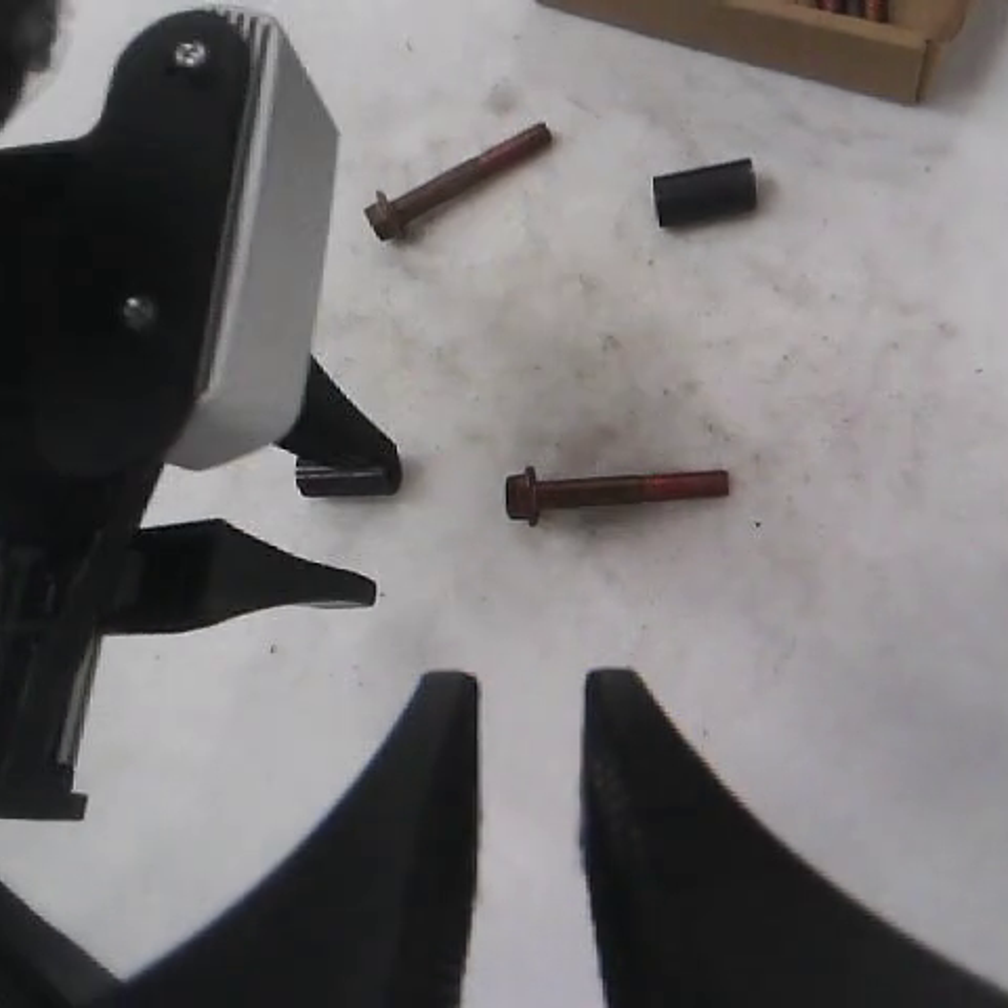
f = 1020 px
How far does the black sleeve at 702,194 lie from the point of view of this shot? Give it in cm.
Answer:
34.6 cm
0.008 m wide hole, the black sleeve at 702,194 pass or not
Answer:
no
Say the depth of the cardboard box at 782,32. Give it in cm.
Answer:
33.6 cm
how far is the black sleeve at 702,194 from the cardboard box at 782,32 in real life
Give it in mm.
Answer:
56 mm
